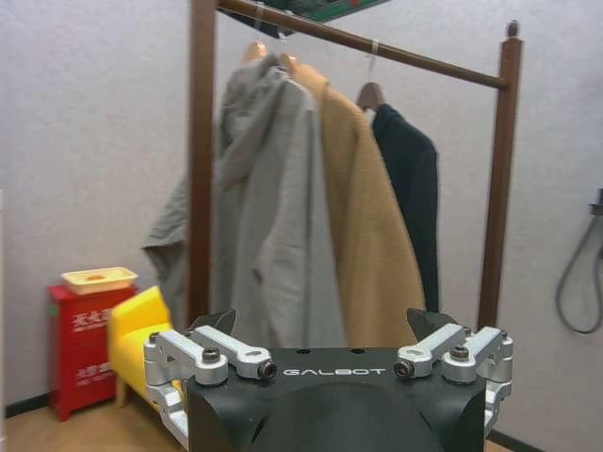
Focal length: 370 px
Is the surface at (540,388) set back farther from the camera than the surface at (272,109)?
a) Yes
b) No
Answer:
a
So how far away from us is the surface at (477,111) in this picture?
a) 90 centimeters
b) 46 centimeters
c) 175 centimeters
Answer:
c
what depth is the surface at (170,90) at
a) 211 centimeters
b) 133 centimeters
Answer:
a
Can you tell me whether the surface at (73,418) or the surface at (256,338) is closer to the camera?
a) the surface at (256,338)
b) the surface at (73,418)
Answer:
a
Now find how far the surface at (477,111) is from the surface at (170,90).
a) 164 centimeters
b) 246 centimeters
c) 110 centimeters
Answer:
a
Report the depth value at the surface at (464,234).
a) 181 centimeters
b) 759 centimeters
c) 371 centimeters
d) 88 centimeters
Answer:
a
